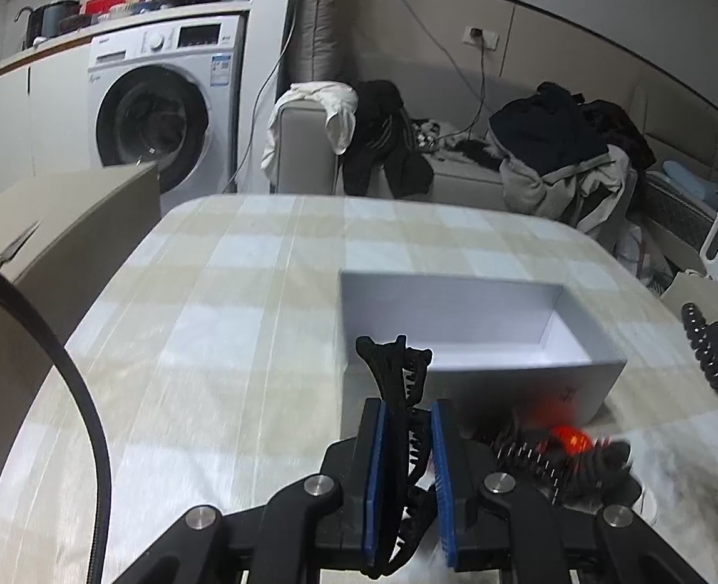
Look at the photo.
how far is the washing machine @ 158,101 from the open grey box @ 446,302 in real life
Roughly 134.1 centimetres.
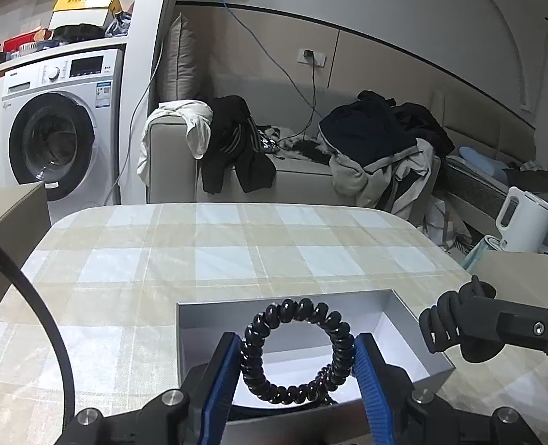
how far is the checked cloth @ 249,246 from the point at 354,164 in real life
Roughly 91.8 centimetres.
